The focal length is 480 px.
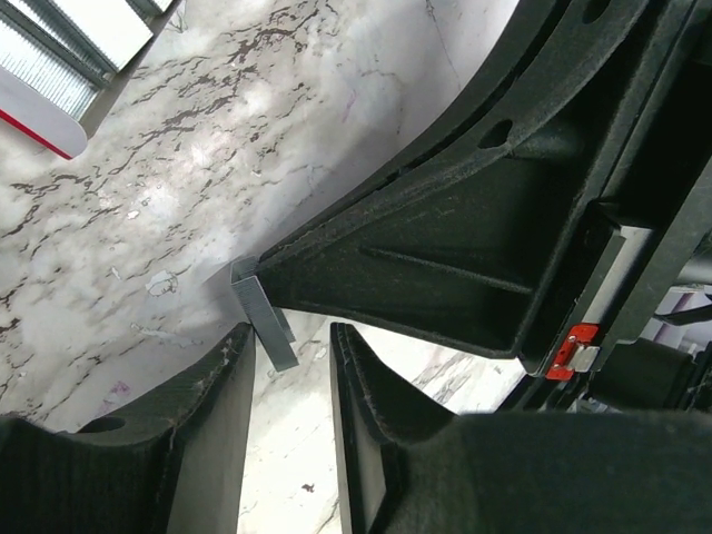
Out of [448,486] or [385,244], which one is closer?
[448,486]

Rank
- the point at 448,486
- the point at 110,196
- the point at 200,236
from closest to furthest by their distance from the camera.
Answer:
the point at 448,486 → the point at 110,196 → the point at 200,236

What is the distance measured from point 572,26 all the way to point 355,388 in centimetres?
9.7

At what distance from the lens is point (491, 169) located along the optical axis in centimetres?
12.9

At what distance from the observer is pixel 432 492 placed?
1.75 inches

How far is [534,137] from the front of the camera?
0.392ft

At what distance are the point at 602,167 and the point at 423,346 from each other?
13.6 cm

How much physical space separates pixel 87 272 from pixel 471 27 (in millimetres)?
166

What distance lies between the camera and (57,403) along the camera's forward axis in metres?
0.119

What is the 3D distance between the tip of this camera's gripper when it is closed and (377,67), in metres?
0.093

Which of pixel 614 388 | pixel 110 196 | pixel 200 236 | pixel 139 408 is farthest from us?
pixel 614 388

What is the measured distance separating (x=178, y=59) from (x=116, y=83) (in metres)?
0.021

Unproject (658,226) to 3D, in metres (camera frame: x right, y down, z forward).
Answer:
(0.072, -0.010, 0.120)

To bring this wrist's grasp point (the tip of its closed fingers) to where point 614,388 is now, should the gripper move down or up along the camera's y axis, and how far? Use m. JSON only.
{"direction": "down", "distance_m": 0.073}

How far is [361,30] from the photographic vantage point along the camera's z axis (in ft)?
0.508

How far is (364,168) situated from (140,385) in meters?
0.103

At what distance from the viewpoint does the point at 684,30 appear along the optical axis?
0.343 ft

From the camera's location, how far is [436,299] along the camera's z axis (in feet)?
0.483

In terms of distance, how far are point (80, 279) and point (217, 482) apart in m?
0.064

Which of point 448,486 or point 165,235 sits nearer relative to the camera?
point 448,486

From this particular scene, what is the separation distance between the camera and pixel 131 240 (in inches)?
4.76

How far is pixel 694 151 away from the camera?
0.112 meters

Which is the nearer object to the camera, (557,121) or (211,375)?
(211,375)

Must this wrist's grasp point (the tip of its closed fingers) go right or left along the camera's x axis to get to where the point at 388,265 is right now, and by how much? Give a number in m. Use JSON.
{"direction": "right", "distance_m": 0.028}

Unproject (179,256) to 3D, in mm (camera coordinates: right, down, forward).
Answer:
(-50, -3, 132)

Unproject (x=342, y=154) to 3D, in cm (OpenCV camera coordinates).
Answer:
(-0.5, -3.8, 16.4)

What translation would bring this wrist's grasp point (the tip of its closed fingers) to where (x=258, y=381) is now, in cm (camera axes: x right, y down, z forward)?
(-1.5, 2.0, 1.9)
